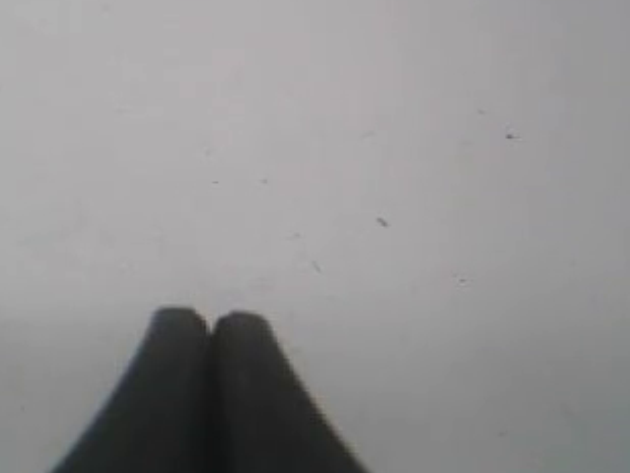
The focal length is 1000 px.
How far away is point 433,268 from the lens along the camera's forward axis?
1.173 feet

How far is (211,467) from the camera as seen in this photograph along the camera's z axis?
0.321 ft

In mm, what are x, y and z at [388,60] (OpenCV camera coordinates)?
(33, -79, 452)

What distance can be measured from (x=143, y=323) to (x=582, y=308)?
5.68 inches

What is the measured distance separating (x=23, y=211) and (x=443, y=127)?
17.2cm

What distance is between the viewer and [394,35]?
1.531 feet

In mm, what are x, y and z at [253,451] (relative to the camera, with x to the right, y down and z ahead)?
(-5, 18, 88)

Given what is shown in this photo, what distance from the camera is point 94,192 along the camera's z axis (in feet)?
1.232

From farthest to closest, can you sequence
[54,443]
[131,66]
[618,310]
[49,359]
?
[131,66], [618,310], [49,359], [54,443]

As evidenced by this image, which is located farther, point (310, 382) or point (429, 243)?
point (429, 243)

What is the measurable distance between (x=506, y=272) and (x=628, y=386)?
54 millimetres

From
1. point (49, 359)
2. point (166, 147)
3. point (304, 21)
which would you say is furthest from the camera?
point (304, 21)

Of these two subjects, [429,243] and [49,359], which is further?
[429,243]

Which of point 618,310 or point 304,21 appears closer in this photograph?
point 618,310

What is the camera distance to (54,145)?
395 mm

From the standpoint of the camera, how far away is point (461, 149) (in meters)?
0.407

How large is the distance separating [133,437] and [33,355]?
0.796ft

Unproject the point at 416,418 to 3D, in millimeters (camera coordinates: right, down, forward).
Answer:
(29, 53, 311)

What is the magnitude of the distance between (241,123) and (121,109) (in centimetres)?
5.2

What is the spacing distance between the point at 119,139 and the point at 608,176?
191 millimetres

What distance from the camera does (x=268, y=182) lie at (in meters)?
0.386

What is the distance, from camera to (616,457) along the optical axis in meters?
0.307

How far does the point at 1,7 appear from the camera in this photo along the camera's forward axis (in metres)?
0.472
